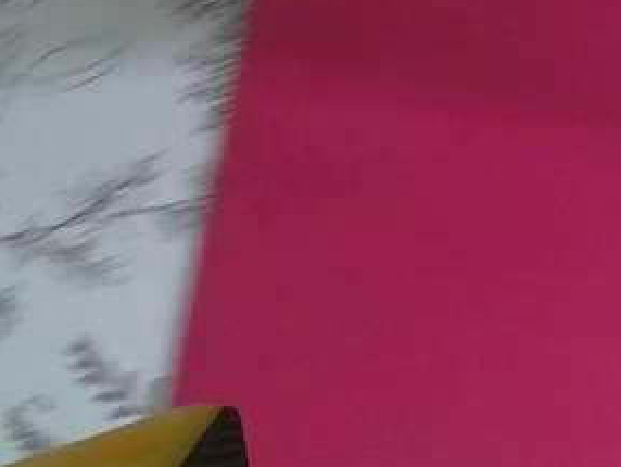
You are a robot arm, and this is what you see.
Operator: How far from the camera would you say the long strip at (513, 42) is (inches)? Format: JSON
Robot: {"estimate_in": 6.5}
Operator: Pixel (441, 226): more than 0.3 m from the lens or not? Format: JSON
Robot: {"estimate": false}
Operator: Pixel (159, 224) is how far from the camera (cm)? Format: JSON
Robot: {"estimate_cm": 17.9}
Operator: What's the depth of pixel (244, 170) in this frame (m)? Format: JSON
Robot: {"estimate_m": 0.173}
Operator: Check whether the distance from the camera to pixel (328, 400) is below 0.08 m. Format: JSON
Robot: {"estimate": false}
